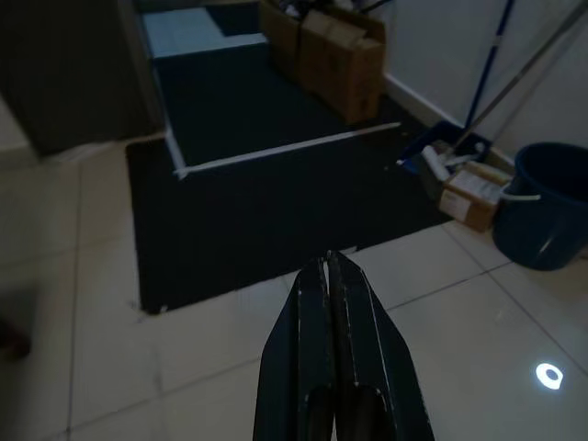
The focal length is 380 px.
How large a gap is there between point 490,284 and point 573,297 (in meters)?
0.200

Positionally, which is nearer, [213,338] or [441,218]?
[213,338]

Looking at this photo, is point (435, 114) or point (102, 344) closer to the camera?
point (102, 344)

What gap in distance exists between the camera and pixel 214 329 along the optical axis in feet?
2.943

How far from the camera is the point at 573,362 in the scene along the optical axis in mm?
831

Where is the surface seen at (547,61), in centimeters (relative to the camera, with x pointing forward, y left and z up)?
(101.9, -68.0, 43.1)

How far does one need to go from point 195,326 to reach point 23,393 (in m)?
0.381

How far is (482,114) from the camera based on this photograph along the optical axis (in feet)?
3.699

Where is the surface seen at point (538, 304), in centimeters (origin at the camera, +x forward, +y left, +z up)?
(93.1, -60.1, -21.2)

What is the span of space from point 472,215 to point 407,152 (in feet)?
1.238

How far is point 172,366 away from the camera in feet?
2.757

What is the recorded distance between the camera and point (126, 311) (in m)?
0.937

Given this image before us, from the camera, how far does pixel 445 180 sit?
45.19 inches

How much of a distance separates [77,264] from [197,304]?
0.391 meters

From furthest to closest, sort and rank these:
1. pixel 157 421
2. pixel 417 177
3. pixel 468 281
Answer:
pixel 417 177
pixel 468 281
pixel 157 421

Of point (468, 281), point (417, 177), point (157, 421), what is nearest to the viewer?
point (157, 421)

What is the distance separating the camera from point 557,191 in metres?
1.019

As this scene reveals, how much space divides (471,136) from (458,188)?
1.113 feet

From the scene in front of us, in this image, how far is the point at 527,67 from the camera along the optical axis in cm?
101.1

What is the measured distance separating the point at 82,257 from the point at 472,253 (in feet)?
3.632

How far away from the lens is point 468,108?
1.322 m

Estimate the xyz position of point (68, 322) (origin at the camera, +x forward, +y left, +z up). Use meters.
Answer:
(0.922, 0.564, -0.256)

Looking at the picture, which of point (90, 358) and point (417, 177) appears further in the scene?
point (417, 177)
